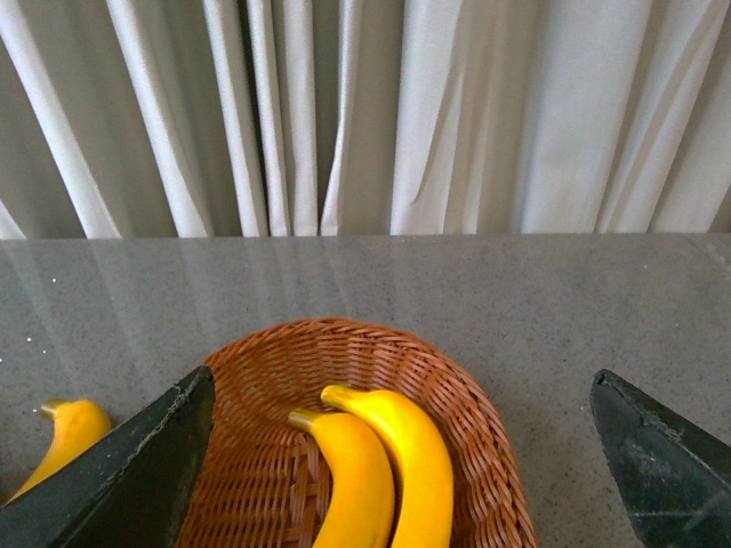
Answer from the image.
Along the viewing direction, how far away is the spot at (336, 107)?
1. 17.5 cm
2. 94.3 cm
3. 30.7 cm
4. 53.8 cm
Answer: 4. 53.8 cm
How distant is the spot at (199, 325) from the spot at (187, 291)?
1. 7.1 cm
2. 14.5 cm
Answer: 1. 7.1 cm
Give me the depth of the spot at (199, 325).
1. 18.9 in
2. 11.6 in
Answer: 1. 18.9 in
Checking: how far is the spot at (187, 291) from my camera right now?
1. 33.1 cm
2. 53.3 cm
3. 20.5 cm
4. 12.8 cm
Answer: 2. 53.3 cm
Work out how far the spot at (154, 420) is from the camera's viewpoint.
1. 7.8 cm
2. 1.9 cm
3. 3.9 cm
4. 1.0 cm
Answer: 1. 7.8 cm
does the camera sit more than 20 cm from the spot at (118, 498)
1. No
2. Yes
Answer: 1. No
